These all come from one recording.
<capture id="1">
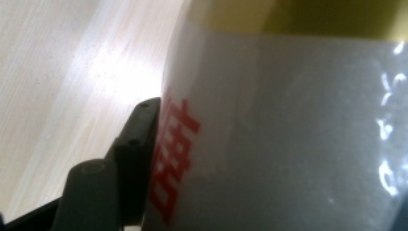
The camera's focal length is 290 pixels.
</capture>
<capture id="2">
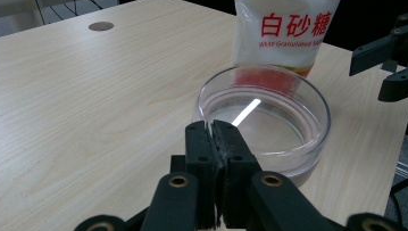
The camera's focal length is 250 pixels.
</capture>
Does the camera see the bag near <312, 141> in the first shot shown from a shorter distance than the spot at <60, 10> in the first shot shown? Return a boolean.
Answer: true
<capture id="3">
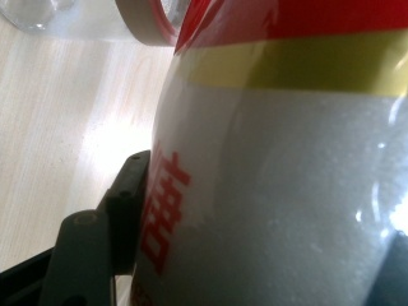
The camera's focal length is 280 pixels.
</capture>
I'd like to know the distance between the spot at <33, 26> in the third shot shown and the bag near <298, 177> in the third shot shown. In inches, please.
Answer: 7.3 in
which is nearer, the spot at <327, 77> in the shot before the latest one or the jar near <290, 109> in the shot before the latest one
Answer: the jar near <290, 109> in the shot before the latest one
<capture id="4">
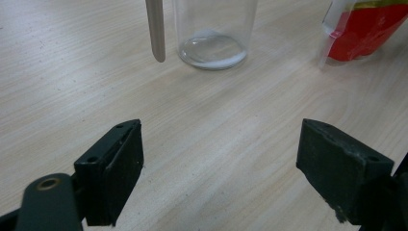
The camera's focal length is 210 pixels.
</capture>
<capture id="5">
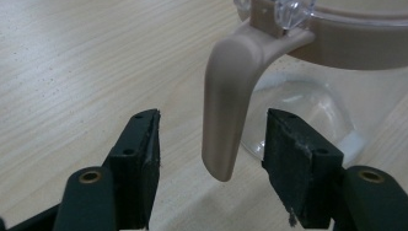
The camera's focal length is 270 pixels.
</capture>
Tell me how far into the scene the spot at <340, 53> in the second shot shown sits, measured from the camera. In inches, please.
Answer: 18.0 in
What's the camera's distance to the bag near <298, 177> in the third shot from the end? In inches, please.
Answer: 2.1 in
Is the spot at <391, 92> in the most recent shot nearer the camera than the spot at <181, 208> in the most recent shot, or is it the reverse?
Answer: the spot at <181, 208> in the most recent shot
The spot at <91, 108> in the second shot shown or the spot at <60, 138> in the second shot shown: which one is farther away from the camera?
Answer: the spot at <91, 108> in the second shot shown
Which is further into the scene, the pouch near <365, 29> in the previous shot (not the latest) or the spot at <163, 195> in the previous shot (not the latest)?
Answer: the pouch near <365, 29> in the previous shot (not the latest)
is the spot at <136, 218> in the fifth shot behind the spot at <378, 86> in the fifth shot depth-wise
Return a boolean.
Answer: false
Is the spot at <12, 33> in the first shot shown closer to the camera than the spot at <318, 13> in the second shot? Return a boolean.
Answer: true
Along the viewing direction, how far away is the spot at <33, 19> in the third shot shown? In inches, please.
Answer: 6.4 in
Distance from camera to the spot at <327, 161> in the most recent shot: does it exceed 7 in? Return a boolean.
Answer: false
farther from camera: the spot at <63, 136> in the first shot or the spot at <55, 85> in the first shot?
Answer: the spot at <63, 136> in the first shot
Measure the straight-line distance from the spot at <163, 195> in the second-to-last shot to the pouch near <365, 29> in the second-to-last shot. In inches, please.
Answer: 9.2 in
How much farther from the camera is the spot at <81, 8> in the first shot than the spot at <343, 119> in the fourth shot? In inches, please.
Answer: 1.4 in
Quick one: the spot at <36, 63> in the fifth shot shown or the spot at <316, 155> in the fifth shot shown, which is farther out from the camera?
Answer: the spot at <36, 63> in the fifth shot shown
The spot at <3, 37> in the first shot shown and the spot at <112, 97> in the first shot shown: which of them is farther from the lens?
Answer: the spot at <112, 97> in the first shot shown
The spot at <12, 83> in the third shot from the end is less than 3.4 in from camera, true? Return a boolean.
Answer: false
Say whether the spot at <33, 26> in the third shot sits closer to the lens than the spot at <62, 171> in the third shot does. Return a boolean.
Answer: true
